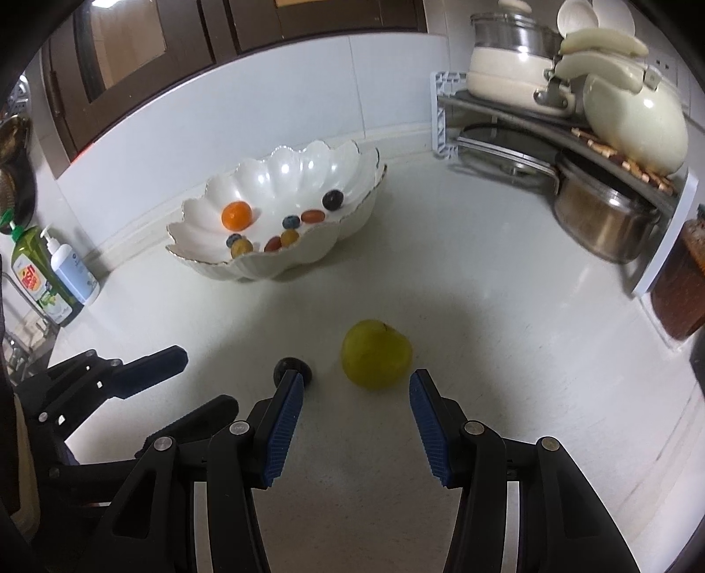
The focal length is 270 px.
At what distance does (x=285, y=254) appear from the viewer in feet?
0.733

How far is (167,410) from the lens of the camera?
200mm

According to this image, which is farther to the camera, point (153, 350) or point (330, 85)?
point (330, 85)

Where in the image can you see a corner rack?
(573,132)

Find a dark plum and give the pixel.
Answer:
(287, 367)

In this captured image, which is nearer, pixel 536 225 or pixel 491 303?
pixel 491 303

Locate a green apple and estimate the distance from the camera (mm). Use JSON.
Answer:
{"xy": [377, 354], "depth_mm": 167}

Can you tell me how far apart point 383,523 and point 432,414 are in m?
0.115

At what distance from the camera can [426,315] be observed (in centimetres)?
23.0

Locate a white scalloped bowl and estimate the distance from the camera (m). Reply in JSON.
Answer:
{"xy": [309, 258], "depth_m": 0.248}

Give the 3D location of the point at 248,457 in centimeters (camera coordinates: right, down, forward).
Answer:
(-3.3, 4.6, 6.8)

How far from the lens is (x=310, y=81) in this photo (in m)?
0.321

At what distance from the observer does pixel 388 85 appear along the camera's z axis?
1.170ft

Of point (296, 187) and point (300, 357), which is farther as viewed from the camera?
point (296, 187)

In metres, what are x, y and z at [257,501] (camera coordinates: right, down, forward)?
(-0.071, 0.142, 0.147)

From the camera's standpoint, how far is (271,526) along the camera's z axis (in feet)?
0.442

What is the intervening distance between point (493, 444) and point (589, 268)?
300 millimetres

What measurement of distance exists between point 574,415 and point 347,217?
0.256 meters

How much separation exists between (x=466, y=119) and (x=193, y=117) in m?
0.474

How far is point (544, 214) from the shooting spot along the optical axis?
0.302 metres

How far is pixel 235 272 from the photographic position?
237 millimetres
